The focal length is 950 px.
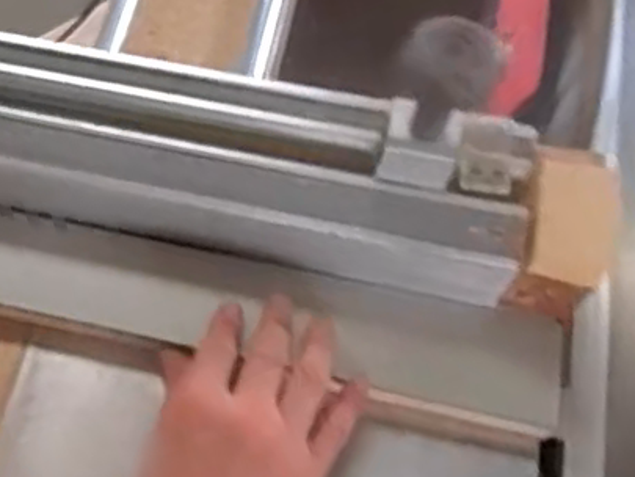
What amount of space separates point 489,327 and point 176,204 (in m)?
0.189

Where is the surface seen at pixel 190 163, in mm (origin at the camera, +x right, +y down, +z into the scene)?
(-72, -41, 530)

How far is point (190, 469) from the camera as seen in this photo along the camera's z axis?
44.4 centimetres

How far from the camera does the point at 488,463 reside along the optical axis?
54.0cm

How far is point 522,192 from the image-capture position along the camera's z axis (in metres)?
0.548

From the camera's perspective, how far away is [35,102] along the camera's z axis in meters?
0.535

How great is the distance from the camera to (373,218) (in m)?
0.525

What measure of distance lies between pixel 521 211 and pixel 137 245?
21.3 cm

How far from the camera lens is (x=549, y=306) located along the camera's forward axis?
55.9 centimetres

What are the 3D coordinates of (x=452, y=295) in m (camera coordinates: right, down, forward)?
(0.071, 0.033, 0.559)

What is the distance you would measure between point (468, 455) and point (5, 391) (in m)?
0.260

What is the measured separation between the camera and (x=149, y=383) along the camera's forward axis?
52.8 centimetres

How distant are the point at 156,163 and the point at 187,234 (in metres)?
0.047

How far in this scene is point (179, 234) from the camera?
0.548 m

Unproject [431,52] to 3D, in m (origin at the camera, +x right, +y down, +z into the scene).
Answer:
(0.049, -0.085, 0.466)

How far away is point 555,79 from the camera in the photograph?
2.475ft

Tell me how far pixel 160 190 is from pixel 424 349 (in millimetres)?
171
